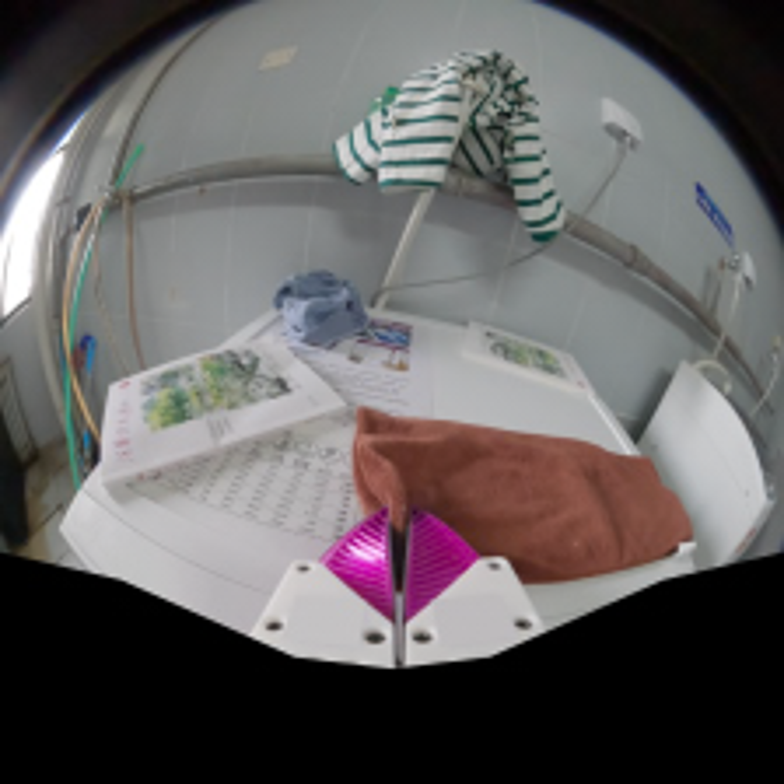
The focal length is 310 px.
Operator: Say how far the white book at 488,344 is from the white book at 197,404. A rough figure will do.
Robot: ~17in
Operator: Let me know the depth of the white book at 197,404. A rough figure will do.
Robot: ~9in
